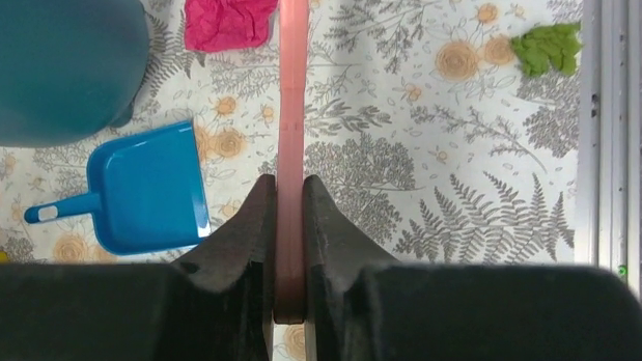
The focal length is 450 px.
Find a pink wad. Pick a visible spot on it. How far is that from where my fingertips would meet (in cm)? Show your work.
Where the fingertips would meet: pixel (290, 185), depth ≈ 14.9 cm
Pink wad: pixel (229, 7), depth ≈ 44.1 cm
Ahead = object depth − fingertip depth = 44.1 − 14.9 = 29.2 cm
Right of the fingertips ≈ -6.1 cm
Down from the fingertips ≈ -13.8 cm
Straight-line distance = √(ahead² + right² + down²) = √(29.2² + (-6.1)² + (-13.8)²) = 32.9 cm
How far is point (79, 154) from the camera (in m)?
0.486
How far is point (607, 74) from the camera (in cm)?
42.0
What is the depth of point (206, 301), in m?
0.045
